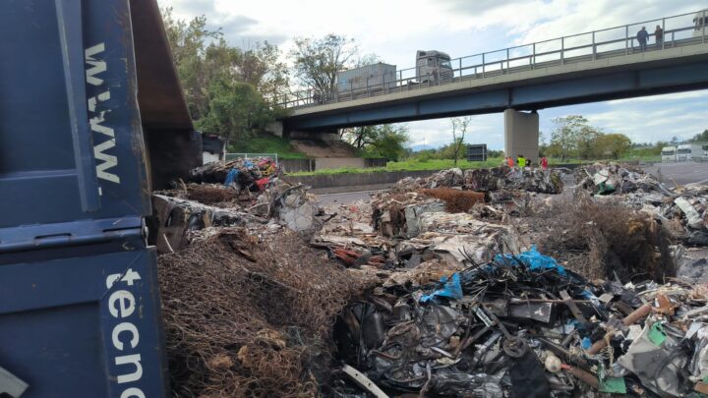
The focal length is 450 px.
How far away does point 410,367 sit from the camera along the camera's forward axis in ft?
11.7

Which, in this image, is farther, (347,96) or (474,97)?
(347,96)

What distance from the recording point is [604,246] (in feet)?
19.5

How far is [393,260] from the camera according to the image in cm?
615

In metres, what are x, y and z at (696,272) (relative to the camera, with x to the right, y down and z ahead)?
(5.15, 1.11, 6.82)

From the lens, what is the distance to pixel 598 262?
18.9 ft

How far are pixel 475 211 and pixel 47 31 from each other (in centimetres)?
863

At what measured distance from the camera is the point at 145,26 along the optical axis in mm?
2539

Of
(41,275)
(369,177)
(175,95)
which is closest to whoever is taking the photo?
(41,275)

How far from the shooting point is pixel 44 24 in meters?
1.69

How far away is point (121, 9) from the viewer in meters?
1.77

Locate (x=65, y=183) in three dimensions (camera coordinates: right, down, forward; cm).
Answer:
(-109, -6, 171)

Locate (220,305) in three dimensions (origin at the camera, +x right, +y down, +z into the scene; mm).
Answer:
(-784, 625, 2674)

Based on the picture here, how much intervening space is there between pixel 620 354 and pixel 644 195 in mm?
10326

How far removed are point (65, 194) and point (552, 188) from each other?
65.8 feet

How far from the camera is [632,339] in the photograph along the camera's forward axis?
347 cm

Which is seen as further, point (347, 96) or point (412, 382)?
point (347, 96)

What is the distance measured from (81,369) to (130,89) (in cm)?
111

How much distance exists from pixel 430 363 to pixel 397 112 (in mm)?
32751

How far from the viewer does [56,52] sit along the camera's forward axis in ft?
5.59

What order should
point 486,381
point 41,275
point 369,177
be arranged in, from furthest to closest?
point 369,177 > point 486,381 > point 41,275

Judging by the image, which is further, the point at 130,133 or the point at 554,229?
the point at 554,229

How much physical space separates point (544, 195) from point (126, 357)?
1836cm
